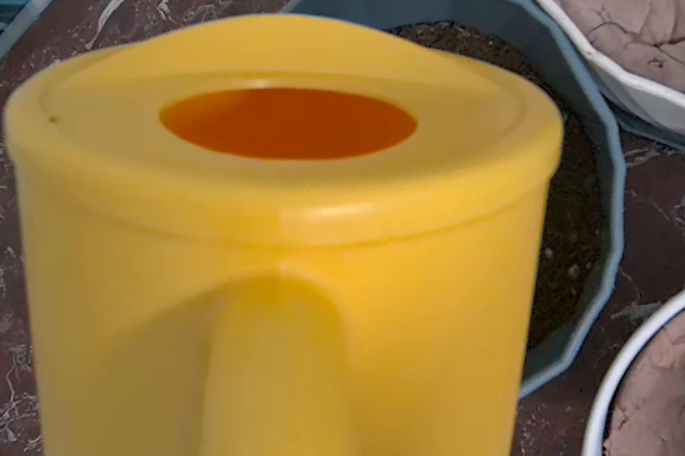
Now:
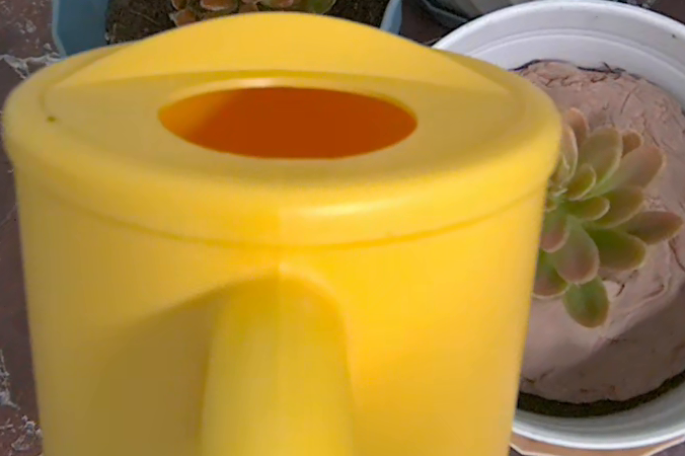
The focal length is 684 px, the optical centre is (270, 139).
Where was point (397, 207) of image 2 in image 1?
moved
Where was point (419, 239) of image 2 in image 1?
moved
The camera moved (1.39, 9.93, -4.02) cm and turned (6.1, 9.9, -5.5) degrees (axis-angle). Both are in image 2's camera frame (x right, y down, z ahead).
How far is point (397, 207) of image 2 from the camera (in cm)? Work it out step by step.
In image 1: it moved, so can't triangulate
Depth by eye ≈ 8.3 cm
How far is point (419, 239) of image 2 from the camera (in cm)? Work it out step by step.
In image 1: it moved, so can't triangulate
Depth by eye ≈ 8.6 cm
